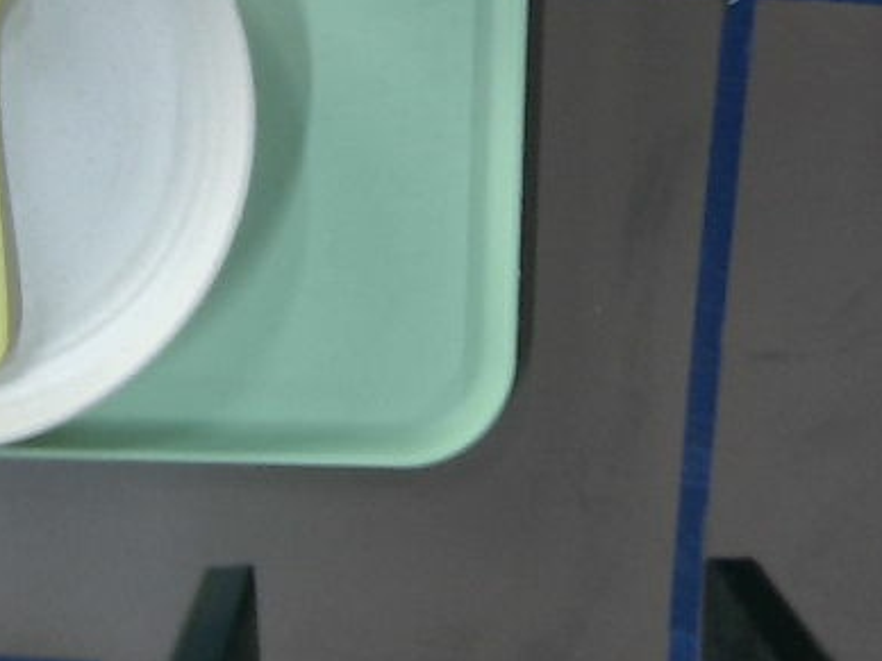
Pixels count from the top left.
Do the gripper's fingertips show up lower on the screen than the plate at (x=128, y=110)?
Yes.
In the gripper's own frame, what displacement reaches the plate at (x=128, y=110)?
You'd move 9.7 centimeters to the left, 7.8 centimeters up and 17.3 centimeters forward.
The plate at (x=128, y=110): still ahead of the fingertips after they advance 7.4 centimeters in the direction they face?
yes
